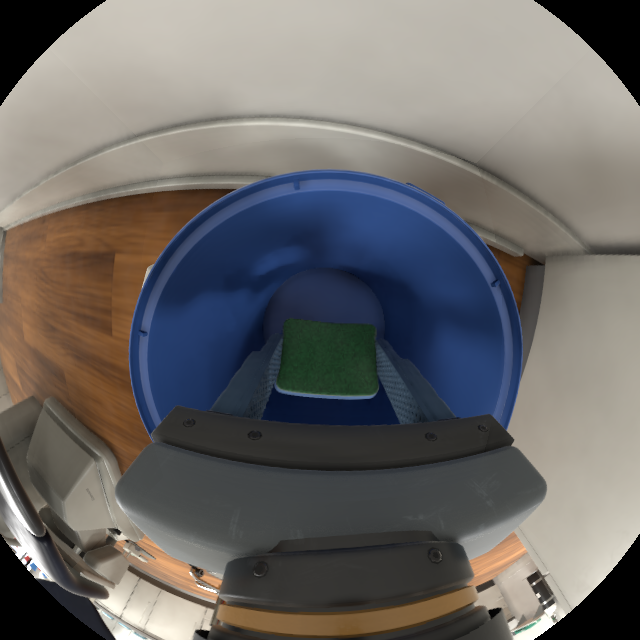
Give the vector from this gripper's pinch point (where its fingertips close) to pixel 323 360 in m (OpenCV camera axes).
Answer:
(-0.005, 0.008, -0.011)

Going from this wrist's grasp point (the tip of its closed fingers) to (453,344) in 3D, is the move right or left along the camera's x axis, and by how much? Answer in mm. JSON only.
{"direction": "right", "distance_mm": 119}

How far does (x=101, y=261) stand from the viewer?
357mm

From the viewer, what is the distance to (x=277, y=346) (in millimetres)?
175

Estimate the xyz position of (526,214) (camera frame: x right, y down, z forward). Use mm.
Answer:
(288, -147, 208)

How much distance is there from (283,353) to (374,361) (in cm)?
7.7

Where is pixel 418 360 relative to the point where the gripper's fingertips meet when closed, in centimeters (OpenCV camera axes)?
(11.3, 2.4, 5.9)

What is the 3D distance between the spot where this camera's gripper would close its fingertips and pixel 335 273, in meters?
0.186

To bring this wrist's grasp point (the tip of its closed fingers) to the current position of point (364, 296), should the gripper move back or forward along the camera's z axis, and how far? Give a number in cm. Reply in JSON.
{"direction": "forward", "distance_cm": 16.2}

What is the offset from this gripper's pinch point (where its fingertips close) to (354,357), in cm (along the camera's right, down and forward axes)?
(2.1, 0.6, -1.1)

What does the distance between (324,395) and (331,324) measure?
6.4cm

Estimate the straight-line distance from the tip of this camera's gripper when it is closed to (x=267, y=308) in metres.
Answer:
0.196

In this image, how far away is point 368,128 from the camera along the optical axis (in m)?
0.175

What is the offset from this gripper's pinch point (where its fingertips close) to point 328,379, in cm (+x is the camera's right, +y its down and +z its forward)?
(-0.1, 2.3, -1.8)

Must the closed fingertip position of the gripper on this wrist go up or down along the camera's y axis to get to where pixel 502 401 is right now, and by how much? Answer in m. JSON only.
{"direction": "down", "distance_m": 0.037}

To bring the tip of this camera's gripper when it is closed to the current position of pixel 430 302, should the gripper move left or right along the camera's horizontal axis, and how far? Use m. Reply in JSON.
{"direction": "right", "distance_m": 0.102}

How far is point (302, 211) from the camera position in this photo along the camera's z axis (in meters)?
0.140

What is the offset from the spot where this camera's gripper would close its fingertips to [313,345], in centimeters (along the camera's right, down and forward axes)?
(-1.4, -0.4, -0.6)

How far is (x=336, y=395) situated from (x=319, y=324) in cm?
6.5

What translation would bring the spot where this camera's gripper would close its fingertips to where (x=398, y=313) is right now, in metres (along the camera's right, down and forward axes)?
(0.101, -0.035, 0.104)
